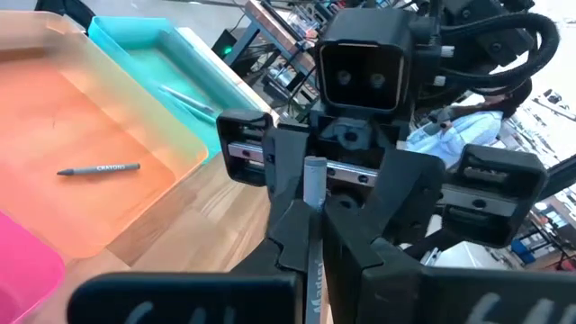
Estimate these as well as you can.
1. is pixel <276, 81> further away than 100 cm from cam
yes
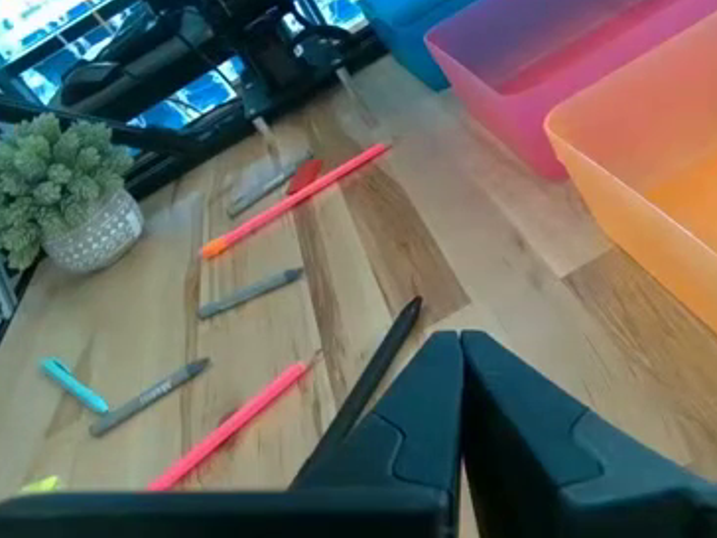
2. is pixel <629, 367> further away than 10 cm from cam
yes
